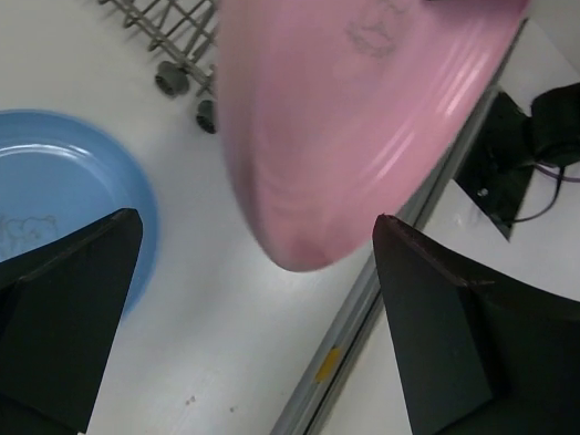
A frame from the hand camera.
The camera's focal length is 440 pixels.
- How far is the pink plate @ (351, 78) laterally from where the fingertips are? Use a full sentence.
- The horizontal offset in the image from the tool tip to the pink plate @ (351, 78) is 1.4 in right.
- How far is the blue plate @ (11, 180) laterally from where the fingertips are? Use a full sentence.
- The horizontal offset in the image from the tool tip to the blue plate @ (11, 180) is 8.1 in left.
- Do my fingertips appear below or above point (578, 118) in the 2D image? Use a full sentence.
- The fingertips appear below point (578, 118) in the 2D image.
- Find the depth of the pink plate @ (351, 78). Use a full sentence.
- The distance from the camera to the pink plate @ (351, 78) is 6.6 in.
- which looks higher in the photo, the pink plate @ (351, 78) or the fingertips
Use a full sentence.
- The pink plate @ (351, 78) is higher in the photo.
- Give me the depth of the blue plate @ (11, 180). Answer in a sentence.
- The camera's distance to the blue plate @ (11, 180) comes out to 13.7 in.
